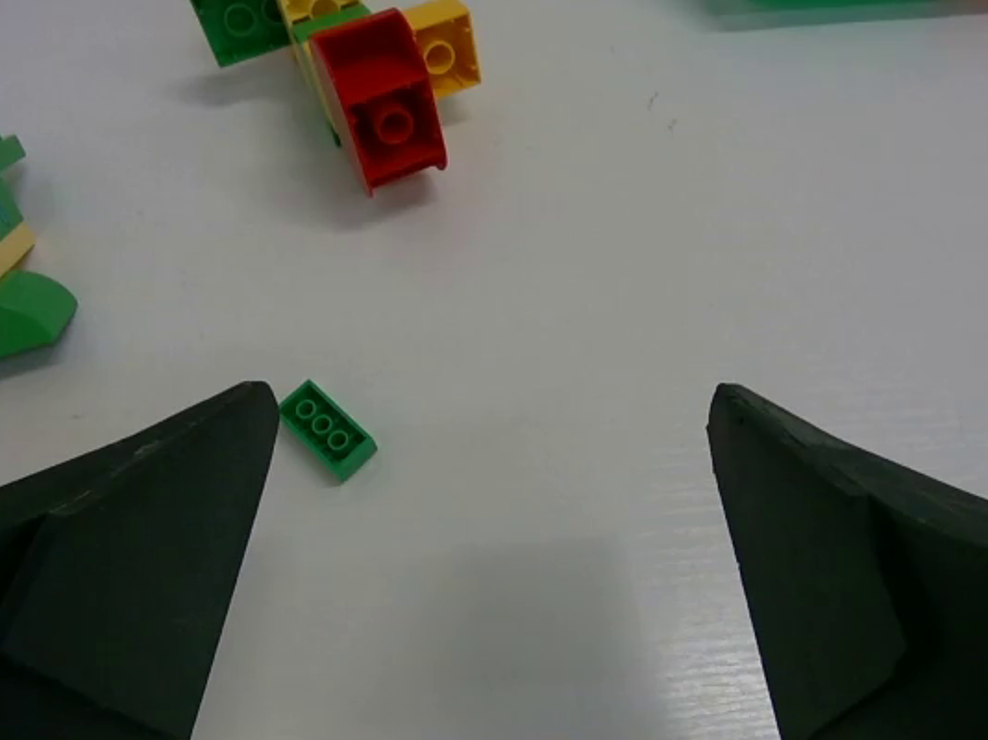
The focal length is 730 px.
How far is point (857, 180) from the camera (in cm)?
28.7
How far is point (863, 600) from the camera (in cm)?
8.4
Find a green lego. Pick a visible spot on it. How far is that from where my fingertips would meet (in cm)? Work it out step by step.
Where the fingertips would meet: pixel (487, 400), depth ~ 14.9 cm
Green lego: pixel (345, 448), depth ~ 22.4 cm
Forward = object depth - fingertip depth = 22.4 - 14.9 = 7.5 cm
Right of the fingertips ~ -4.7 cm
Down from the fingertips ~ 2.3 cm
Total distance = sqrt(forward**2 + right**2 + down**2) = sqrt(7.5**2 + (-4.7)**2 + 2.3**2) = 9.1 cm
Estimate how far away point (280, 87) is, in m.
0.33
